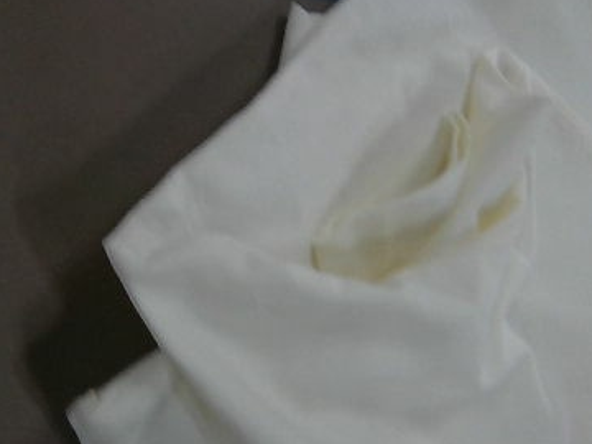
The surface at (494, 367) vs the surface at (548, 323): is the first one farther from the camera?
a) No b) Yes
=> a)
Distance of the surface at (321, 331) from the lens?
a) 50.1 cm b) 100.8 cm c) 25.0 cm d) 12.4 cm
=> c)
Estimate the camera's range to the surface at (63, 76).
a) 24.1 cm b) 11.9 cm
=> a)
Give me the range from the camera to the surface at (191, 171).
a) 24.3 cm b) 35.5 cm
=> a)
